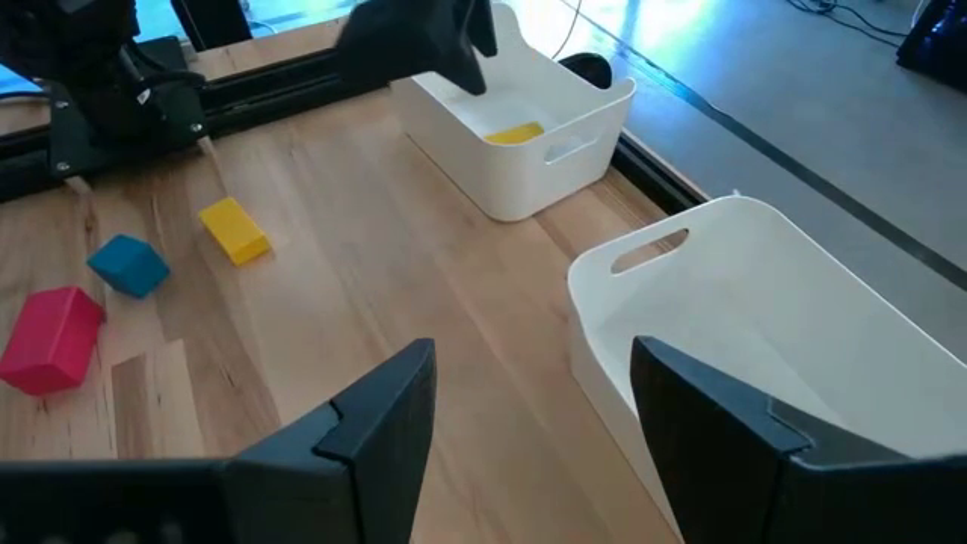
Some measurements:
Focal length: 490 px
### To push the blue cube seen at (129, 265) out of the shot without it ever being centred, should the camera turn left or right?
Right.

### Which gripper side, right or left, should face the blue cube seen at (129, 265) for a sideways push, as the camera sees it?
Left.

